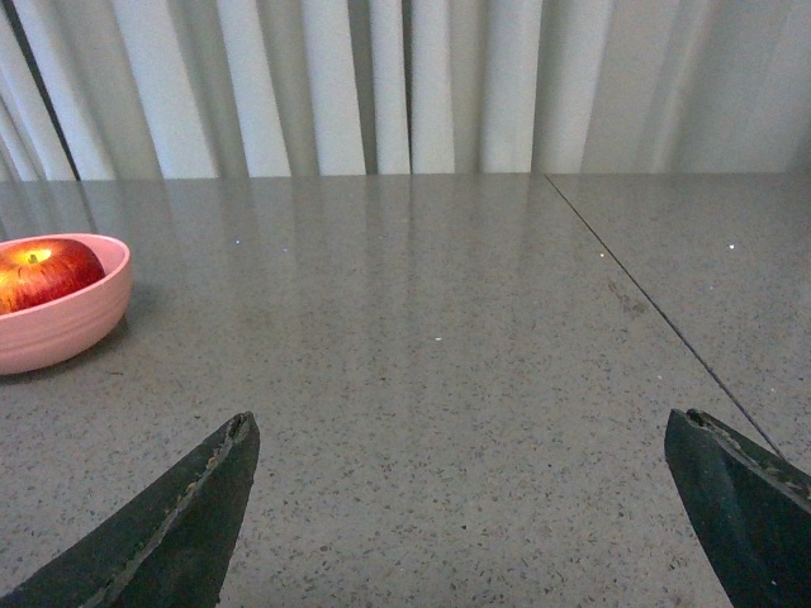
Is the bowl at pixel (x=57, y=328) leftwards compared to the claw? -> Yep
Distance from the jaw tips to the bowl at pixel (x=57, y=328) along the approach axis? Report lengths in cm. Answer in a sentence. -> Along the gripper's pointing direction, the bowl at pixel (x=57, y=328) lies ahead of the fingertips by 17.6 cm.
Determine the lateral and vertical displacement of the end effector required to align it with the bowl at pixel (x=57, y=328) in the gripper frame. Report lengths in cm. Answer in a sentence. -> The alignment correction needed for the bowl at pixel (x=57, y=328) in the gripper's frame is 21.6 cm left and 8.9 cm down.
